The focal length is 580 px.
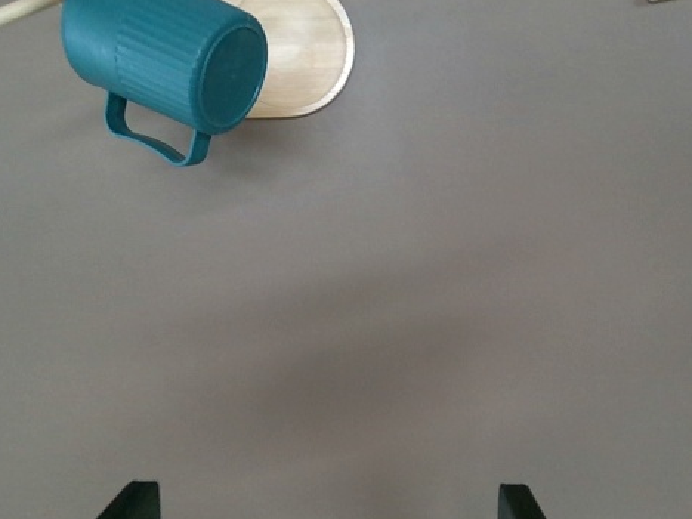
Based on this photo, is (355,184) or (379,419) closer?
(355,184)

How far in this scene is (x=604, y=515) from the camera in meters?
0.696

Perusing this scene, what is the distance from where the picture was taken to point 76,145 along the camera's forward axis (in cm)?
60.2

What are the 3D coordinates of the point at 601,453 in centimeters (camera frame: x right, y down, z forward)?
(31.3, 23.8, 68.2)

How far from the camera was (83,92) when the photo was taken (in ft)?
1.948

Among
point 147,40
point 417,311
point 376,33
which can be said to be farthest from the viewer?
point 417,311

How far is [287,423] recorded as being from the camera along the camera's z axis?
66.2cm

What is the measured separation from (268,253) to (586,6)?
1.391ft

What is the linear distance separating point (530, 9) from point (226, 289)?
436 mm

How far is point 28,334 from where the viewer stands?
634 millimetres

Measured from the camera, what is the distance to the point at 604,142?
0.619 m

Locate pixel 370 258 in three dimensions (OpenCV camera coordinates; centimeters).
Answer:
(2.7, -0.1, 63.2)

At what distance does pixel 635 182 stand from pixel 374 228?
0.296 m

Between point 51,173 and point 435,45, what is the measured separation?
420 mm

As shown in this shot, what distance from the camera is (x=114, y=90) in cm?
37.0

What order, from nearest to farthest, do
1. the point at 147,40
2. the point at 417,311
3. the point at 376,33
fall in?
1. the point at 147,40
2. the point at 376,33
3. the point at 417,311

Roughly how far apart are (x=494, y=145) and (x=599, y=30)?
16.1 centimetres

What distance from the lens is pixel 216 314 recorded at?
0.637 meters

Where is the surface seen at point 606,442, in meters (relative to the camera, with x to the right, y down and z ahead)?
(0.319, 0.225, 0.679)

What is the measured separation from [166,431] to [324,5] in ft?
1.619

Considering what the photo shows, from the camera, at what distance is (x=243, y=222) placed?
0.621 meters

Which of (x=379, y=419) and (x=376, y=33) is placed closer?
(x=376, y=33)

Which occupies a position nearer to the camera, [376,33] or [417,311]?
[376,33]
